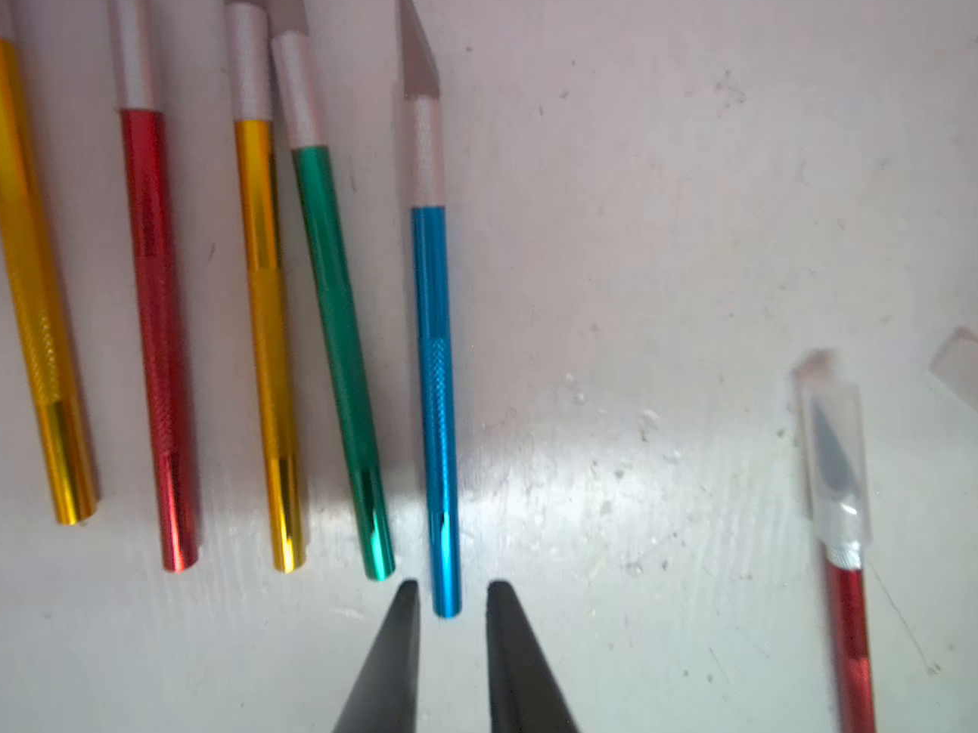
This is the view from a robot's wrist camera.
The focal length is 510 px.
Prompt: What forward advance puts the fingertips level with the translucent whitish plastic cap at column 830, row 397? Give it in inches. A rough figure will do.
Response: Something like 2in.

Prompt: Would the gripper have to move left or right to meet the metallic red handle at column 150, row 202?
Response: Easy: left.

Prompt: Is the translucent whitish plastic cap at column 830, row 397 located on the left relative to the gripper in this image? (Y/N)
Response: N.

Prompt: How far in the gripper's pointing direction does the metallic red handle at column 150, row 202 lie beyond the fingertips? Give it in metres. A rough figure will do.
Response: Something like 0.04m.

